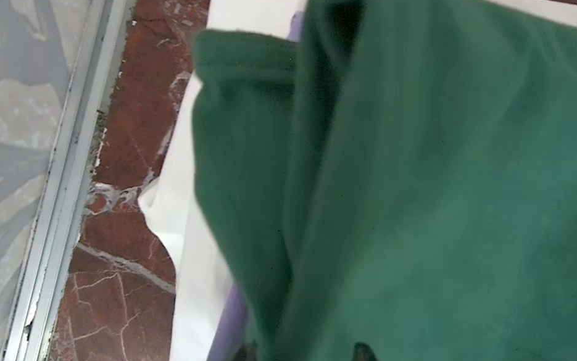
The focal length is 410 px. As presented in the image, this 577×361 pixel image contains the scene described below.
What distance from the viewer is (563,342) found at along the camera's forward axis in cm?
17.1

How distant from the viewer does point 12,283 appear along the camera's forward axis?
366mm

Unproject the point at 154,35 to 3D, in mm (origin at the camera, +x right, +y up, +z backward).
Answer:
(-91, 94, -279)

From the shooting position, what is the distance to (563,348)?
0.171 metres

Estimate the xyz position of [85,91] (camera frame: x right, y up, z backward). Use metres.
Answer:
(-0.167, 0.071, -0.343)

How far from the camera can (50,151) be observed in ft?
1.169

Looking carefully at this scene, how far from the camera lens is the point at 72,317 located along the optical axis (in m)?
0.307

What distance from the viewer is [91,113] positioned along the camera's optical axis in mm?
311

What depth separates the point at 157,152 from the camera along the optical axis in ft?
0.936

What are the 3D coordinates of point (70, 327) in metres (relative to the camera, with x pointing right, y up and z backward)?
(-0.152, -0.094, -0.308)

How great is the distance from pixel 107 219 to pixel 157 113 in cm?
7.7

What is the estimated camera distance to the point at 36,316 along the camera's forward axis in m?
0.335

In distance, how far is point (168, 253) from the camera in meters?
0.289
